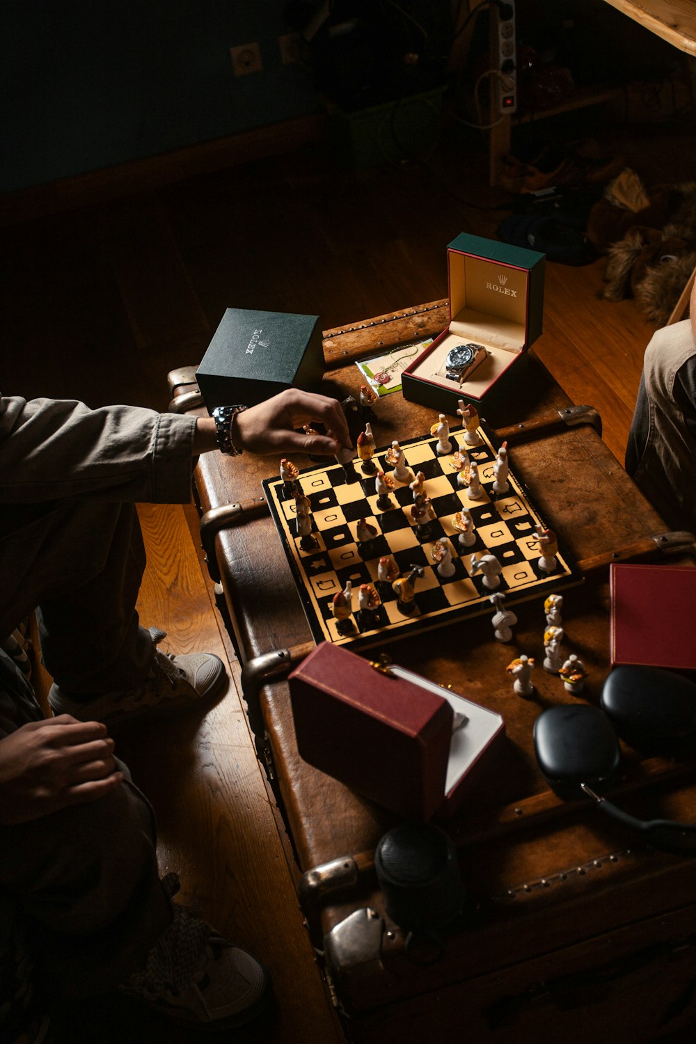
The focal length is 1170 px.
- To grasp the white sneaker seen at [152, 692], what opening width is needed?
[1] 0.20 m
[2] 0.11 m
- 2
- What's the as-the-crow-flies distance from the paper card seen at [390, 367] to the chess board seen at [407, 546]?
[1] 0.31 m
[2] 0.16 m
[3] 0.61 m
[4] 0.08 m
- 1
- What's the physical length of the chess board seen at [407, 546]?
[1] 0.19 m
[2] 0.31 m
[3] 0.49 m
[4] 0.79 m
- 2
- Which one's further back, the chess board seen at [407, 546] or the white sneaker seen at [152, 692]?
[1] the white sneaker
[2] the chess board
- 1
